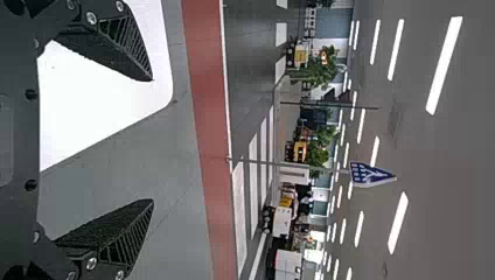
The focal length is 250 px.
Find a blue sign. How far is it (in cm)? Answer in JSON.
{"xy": [368, 176], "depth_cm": 279.6}
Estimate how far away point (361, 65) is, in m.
9.572
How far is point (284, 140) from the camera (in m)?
8.869
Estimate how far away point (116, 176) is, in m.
1.410
